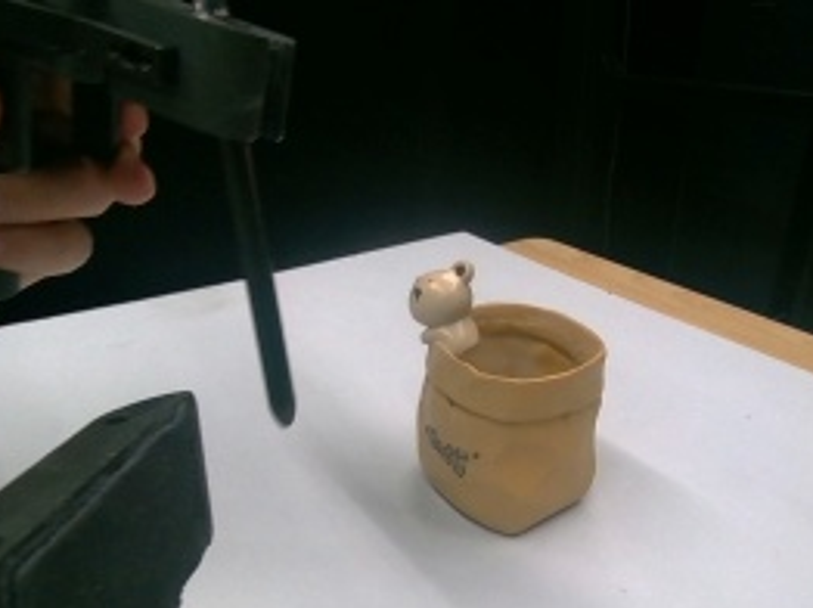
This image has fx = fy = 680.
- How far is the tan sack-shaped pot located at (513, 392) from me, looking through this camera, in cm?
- The tan sack-shaped pot located at (513, 392) sits about 25.7 cm away.
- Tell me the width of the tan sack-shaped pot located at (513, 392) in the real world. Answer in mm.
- Something like 75 mm.
